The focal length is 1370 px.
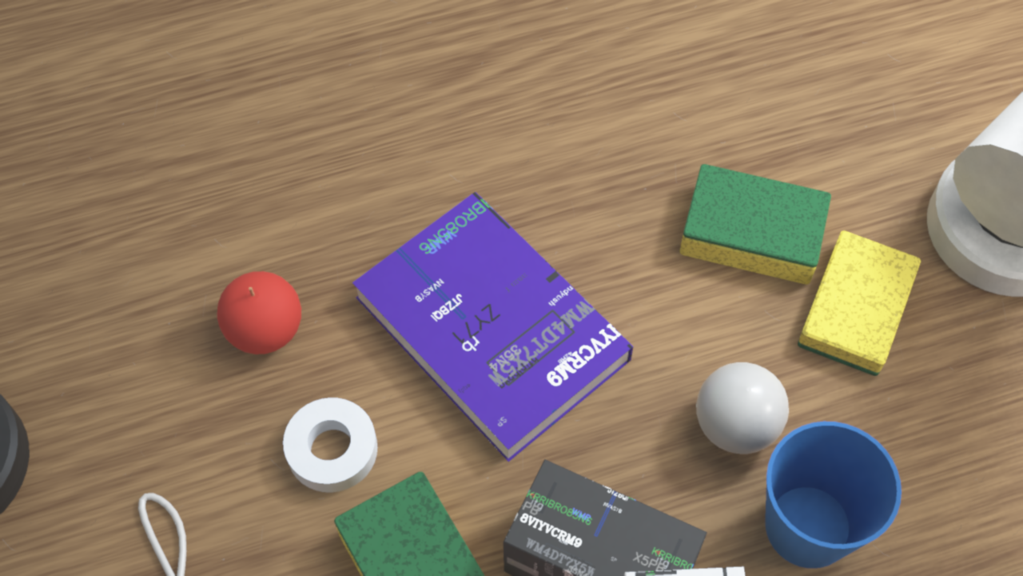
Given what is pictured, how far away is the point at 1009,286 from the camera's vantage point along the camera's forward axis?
1.062 metres

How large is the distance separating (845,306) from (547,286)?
0.228m

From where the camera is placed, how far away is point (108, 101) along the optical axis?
1172 millimetres

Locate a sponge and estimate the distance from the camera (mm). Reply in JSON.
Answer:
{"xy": [859, 303], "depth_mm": 1049}

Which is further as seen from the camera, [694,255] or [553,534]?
[694,255]

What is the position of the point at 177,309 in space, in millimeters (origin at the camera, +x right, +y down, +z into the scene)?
(-264, 17, 1078)

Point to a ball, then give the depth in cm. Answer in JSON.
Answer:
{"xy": [742, 408], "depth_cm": 96.7}

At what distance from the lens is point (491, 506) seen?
1000 mm

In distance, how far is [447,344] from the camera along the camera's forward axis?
103.4 cm

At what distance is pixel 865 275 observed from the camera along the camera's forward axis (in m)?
1.061

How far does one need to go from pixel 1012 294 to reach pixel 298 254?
56.6 cm

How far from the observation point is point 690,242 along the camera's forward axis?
1075 millimetres

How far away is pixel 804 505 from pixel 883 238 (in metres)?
0.242

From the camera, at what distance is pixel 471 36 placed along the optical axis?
3.946ft

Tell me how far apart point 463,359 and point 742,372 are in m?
0.207

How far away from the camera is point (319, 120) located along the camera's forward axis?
1.161 meters

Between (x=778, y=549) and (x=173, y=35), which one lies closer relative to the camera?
(x=778, y=549)

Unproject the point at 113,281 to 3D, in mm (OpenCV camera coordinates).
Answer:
(-318, -5, 1090)

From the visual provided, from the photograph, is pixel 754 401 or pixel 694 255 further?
pixel 694 255
